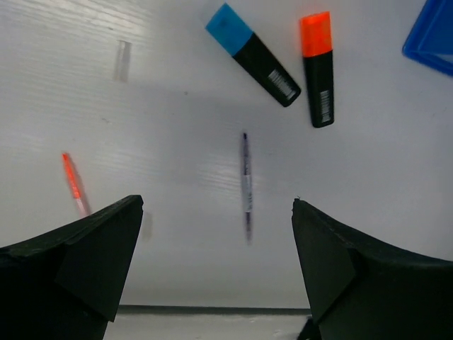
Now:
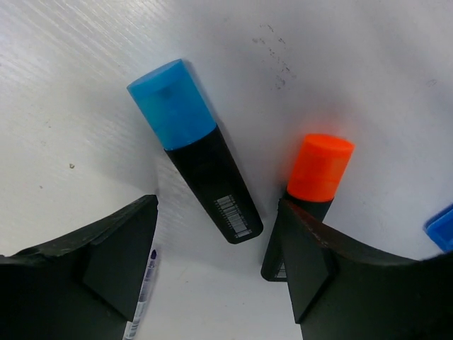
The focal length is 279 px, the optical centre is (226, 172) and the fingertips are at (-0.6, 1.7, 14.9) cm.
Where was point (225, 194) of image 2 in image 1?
[272, 70]
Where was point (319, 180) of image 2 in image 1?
[318, 39]
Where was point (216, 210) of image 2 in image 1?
[269, 83]
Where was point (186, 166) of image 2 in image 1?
[244, 61]
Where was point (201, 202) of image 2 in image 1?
[259, 82]
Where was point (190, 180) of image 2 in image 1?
[249, 70]
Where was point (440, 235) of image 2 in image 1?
[412, 48]
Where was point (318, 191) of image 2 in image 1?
[321, 46]
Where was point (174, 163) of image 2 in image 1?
[238, 62]
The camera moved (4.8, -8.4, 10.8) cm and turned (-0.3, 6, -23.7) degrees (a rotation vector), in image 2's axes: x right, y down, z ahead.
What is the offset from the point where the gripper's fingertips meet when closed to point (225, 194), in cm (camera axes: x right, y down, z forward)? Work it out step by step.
Same point in image 1: (272, 70)
Lens distortion: small
With the camera's turn undone = (272, 70) rotated by (0.3, -6, 23.7) degrees = (280, 91)
Shift in y = 91 - 194 = -103 px
Pixels from centre = 91 - 172 = -81 px
Depth = (focal length × move down - pixels from centre × move ahead) / shift = (279 × (-8.4) - (-81) × 10.8) / (-103) = (-2343.6 - (-874.8)) / (-103) = -1468.8 / (-103) = 14.3 cm
Right of the camera = (x - centre x) × depth / focal length = (225 - 226) × 14.3 / 279 = -0.1 cm
Down from the camera = (y - centre y) × depth / focal length = (194 - 172) × 14.3 / 279 = 1.1 cm
Offset = (right, down, depth) - fingertips = (-0.1, 1.1, 14.3) - (-0.6, 1.7, 14.9) = (0.5, -0.6, -0.6) cm
Is that point where the fingertips would close? yes
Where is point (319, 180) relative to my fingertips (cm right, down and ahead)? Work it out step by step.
Same point in image 1: (318, 39)
Lens distortion: small
With the camera's turn undone = (318, 39) rotated by (0.3, -6, 23.7) degrees = (331, 83)
Shift in y = 83 - 180 = -97 px
Pixels from centre = 83 - 172 = -89 px
Depth = (focal length × move down - pixels from centre × move ahead) / shift = (279 × (-8.4) - (-89) × 10.8) / (-97) = (-2343.6 - (-961.2)) / (-97) = -1382.4 / (-97) = 14.3 cm
Right of the camera = (x - centre x) × depth / focal length = (319 - 226) × 14.3 / 279 = 4.8 cm
Down from the camera = (y - centre y) × depth / focal length = (180 - 172) × 14.3 / 279 = 0.4 cm
Offset = (right, down, depth) - fingertips = (4.8, 0.4, 14.3) - (-0.6, 1.7, 14.9) = (5.4, -1.3, -0.6) cm
Is that point where the fingertips would close? no
